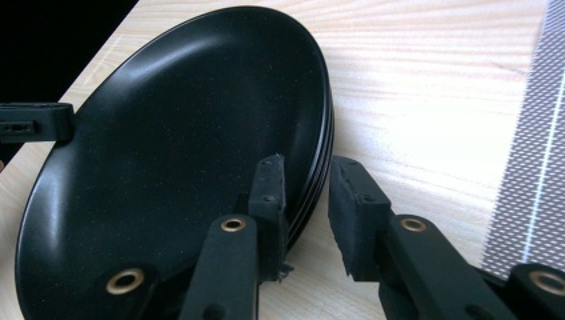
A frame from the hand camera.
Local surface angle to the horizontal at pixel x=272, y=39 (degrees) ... 39°
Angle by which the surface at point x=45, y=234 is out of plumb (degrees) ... 50°
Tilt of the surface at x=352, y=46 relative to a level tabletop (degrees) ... 0°
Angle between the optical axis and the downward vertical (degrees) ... 37°
